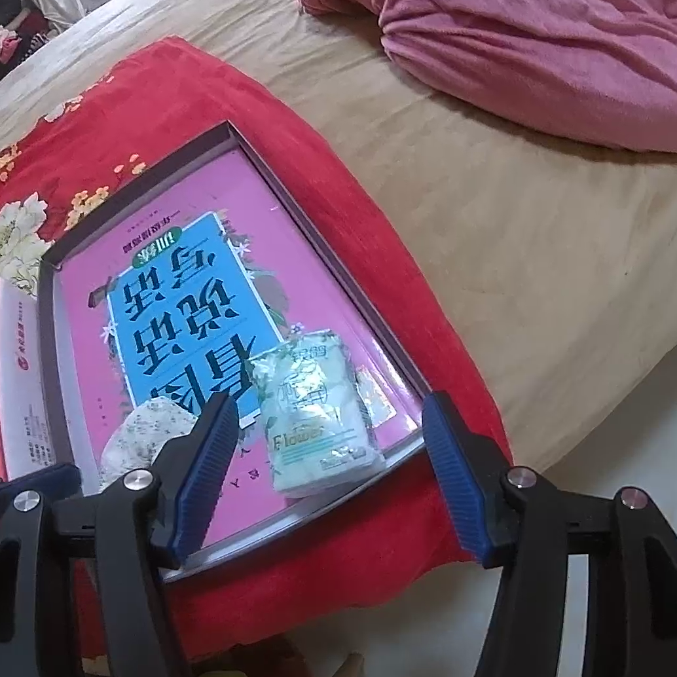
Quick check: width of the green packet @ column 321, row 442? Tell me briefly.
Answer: The green packet @ column 321, row 442 measures 1.9 inches across.
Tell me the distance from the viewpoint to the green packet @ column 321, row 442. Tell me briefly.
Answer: The range from the camera to the green packet @ column 321, row 442 is 7.0 inches.
